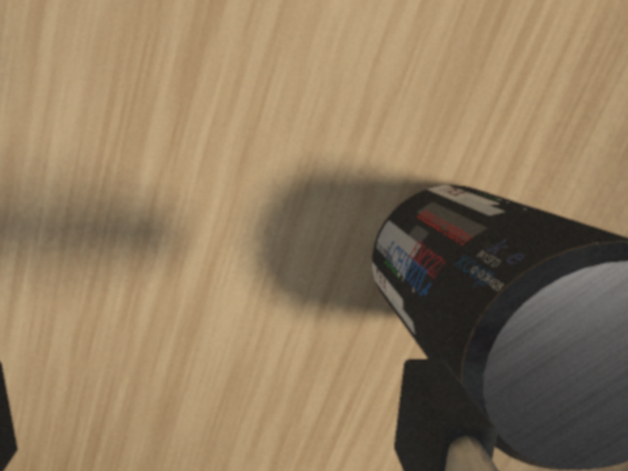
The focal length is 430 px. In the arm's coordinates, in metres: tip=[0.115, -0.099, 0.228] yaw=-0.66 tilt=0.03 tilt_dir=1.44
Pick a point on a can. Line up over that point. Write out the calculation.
Can: pixel (542, 322)
Going straight down, the gripper lands at: (233, 245)
Error right in the image: about 0.089 m
Error up in the image: about 0.011 m, after correcting for the viewing angle (in raw pixels, the point is below the landing spot)
Image right, in the arm's axes = (cos(yaw), sin(yaw)) = (cos(-0.66), sin(-0.66)) = (0.790, -0.613)
Image up, in the arm's axes = (-sin(yaw), cos(yaw)) = (0.613, 0.790)
Move = error right * image right + error up * image up = 0.089 * (0.790, -0.613) + 0.011 * (0.613, 0.790) = (0.077, -0.046) m
Target = tip + move = (0.115, -0.099) + (0.077, -0.046) = (0.192, -0.145) m
Distance to move = sqrt(0.077^2 + (-0.046)^2) = 0.090 m
Lined up before the move (within 0.02 m)? 0.090 >= 0.02, so no
